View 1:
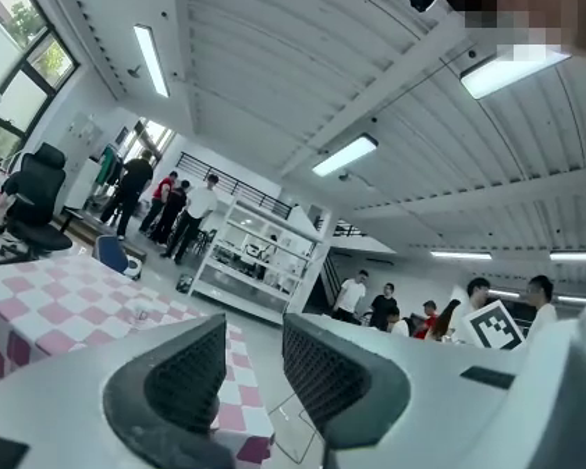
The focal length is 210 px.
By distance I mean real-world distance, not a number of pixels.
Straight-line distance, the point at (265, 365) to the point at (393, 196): 3.36m.
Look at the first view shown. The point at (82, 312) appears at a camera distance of 0.39m.
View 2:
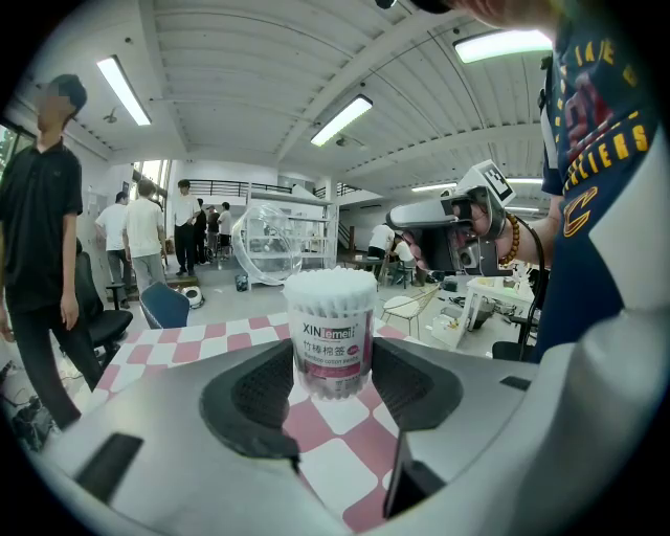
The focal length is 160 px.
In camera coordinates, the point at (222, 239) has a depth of 3.98m.
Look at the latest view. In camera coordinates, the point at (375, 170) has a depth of 3.50m.
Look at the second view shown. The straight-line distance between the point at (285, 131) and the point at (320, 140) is 0.85m.
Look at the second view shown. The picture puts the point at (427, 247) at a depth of 0.21m.
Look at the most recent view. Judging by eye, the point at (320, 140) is 2.08m from the camera.
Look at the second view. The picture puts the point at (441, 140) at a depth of 2.04m.
